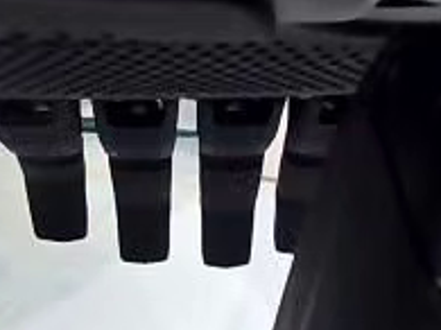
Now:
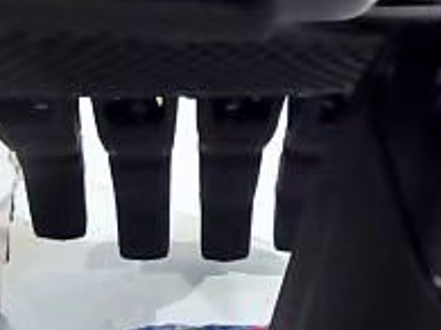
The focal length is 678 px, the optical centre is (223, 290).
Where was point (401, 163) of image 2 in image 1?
on the gripper
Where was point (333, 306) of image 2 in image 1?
on the gripper
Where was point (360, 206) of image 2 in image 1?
on the gripper
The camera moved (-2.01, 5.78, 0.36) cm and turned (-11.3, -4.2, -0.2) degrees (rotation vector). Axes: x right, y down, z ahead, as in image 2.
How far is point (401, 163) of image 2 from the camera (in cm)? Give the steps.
Match in image 1: it moves with the camera, so can't triangulate
Estimated depth ≈ 5.5 cm
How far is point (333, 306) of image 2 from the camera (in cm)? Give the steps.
Match in image 1: it moves with the camera, so can't triangulate
Estimated depth ≈ 6.3 cm
